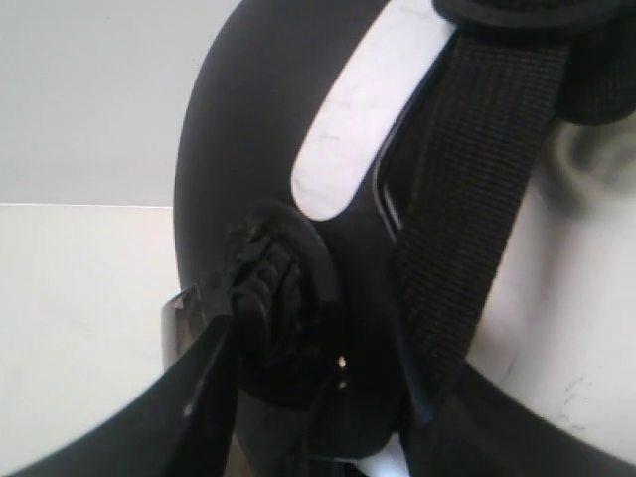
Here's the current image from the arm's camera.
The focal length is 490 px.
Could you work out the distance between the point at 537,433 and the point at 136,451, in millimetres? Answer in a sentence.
As the crow flies, the point at 537,433 to the point at 136,451 is 55 mm.

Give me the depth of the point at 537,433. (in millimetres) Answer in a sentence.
The camera sees the point at 537,433 at a depth of 70 mm.

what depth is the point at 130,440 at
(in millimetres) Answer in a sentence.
Looking through the camera, the point at 130,440 is about 67 mm away.

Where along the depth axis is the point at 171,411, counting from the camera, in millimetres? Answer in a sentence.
The z-distance from the camera to the point at 171,411 is 76 mm.

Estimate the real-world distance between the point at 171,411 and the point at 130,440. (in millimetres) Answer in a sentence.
A straight line from the point at 171,411 to the point at 130,440 would be 9 mm long.

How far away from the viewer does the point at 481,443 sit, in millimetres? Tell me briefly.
The depth at the point at 481,443 is 67 mm.

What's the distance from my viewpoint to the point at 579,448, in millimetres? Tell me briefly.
The depth at the point at 579,448 is 66 mm.

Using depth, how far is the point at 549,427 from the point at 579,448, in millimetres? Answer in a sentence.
The vector from the point at 549,427 to the point at 579,448 has a length of 6 mm.

